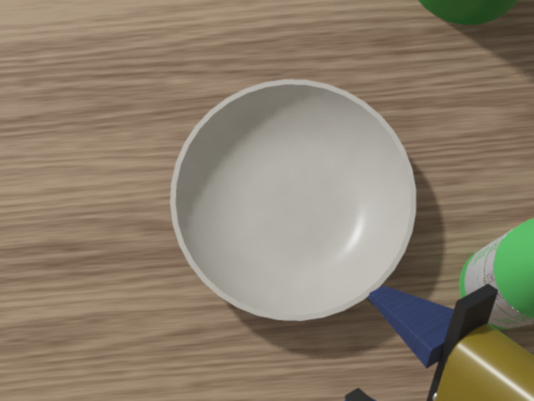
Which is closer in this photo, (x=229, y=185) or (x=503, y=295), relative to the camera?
(x=503, y=295)

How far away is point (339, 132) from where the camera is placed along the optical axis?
0.524 meters

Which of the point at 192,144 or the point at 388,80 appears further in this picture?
the point at 388,80

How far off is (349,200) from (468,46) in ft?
0.405

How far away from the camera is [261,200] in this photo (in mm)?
524

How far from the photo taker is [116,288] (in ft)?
1.702

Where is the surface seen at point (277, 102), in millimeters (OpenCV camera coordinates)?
(6, -57, 520)

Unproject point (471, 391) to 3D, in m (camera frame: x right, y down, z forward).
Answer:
(0.083, 0.077, 0.358)

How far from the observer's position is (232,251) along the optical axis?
1.691ft

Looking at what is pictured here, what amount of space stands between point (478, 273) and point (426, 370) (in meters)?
0.073

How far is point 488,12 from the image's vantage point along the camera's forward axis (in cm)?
53.4

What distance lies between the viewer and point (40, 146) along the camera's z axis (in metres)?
0.536

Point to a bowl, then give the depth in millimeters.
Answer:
(293, 200), 524 millimeters

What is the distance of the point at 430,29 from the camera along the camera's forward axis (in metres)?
0.549

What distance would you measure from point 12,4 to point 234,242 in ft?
0.673

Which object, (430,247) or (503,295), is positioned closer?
(503,295)

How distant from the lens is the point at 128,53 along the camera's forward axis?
547 mm

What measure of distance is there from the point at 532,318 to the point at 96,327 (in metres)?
0.243
